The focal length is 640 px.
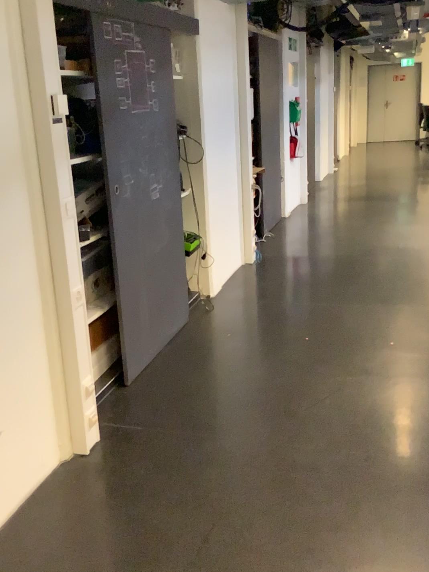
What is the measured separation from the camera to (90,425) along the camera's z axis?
112 inches

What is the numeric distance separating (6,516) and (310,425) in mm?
1358

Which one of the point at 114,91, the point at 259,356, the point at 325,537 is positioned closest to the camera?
the point at 325,537

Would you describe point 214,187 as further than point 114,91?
Yes

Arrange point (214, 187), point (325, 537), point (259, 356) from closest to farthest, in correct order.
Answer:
point (325, 537)
point (259, 356)
point (214, 187)

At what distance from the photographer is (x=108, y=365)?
3351mm

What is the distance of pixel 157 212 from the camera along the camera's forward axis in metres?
3.85

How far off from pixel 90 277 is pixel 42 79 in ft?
3.82

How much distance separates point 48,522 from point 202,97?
10.5 ft

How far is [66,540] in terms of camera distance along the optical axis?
2267 millimetres

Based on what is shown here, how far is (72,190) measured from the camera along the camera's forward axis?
130 inches

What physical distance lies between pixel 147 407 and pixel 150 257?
37.9 inches

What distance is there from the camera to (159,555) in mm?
2177

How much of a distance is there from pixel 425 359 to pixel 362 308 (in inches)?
36.2

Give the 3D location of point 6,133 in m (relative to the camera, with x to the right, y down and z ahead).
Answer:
(-0.76, -0.56, 2.30)

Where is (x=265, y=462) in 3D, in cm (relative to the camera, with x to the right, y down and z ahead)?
(21, 73, 269)

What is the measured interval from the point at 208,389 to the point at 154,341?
639 mm

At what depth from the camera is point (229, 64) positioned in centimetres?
492

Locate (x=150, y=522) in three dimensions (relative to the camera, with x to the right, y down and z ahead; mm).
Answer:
(-231, 858, 2344)

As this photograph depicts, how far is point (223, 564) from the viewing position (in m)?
2.12

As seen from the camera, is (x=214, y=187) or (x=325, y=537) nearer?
(x=325, y=537)

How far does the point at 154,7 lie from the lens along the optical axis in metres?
3.65

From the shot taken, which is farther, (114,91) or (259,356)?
(259,356)
